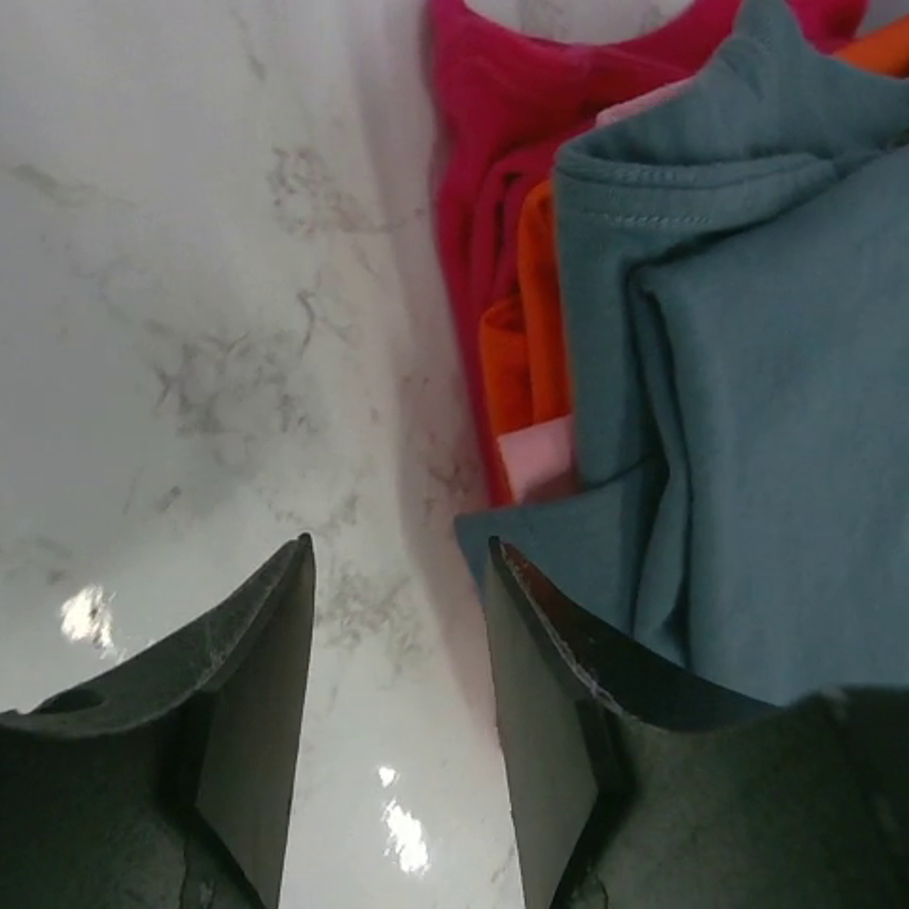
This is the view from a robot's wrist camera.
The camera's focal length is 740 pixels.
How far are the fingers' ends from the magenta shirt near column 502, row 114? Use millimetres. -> 97 millimetres
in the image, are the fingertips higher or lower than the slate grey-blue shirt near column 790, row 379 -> Lower
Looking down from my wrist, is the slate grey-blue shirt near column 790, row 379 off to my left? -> No
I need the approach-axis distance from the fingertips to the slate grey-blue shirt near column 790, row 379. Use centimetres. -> 3.2 centimetres
